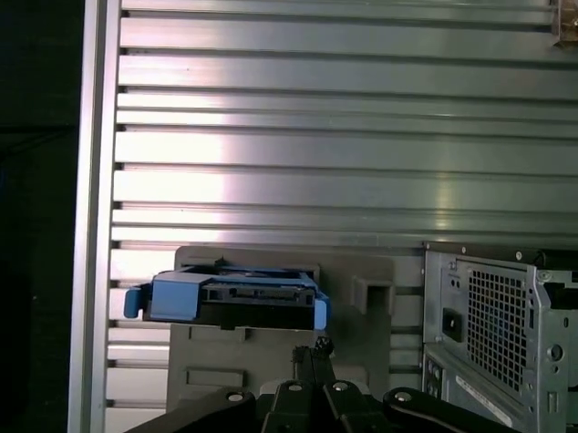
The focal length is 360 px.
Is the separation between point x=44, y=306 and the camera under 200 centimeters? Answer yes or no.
Yes

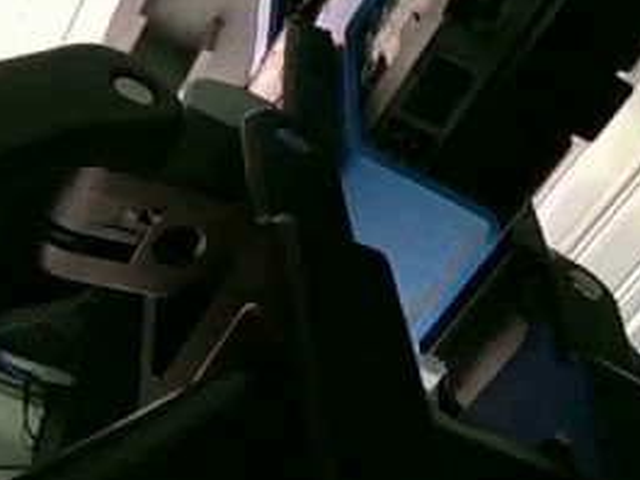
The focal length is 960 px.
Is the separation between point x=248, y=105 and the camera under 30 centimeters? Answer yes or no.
Yes

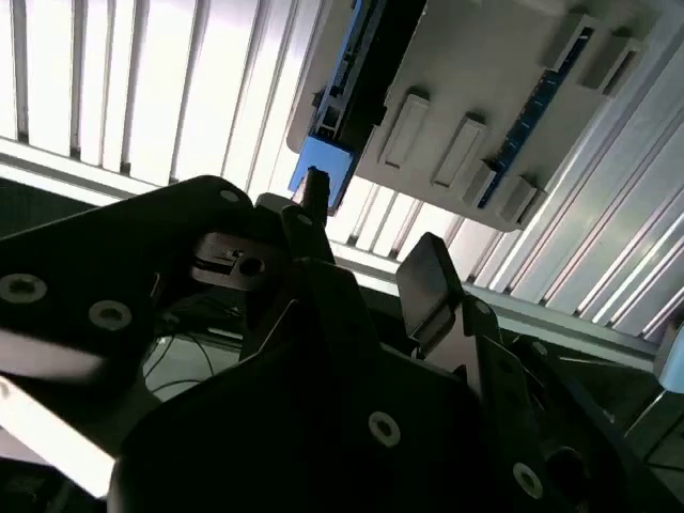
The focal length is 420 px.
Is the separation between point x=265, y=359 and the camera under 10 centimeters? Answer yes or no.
Yes

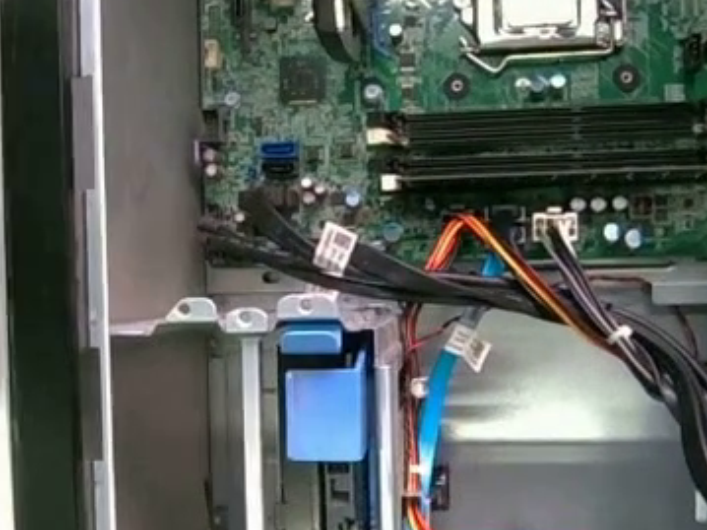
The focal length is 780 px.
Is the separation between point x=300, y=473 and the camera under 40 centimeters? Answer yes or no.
Yes

